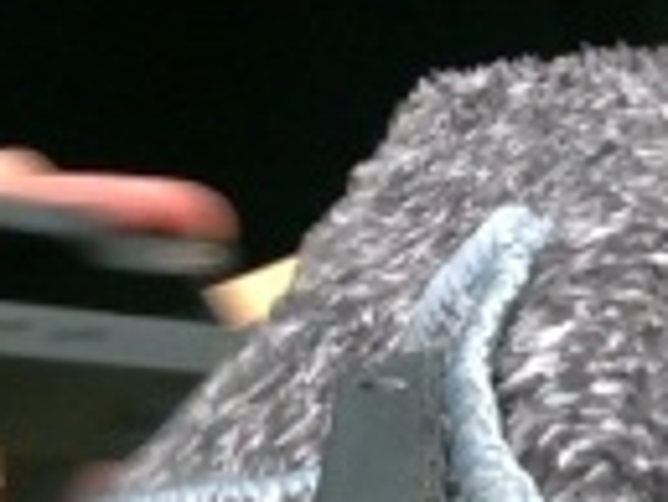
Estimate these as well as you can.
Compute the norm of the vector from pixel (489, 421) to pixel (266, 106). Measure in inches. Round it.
42 in.
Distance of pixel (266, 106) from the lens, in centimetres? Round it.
113 cm.
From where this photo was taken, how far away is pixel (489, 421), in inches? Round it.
3 in.
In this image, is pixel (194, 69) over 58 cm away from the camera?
Yes.
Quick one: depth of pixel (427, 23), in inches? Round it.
50 in.
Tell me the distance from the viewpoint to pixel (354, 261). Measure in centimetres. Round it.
13 cm.
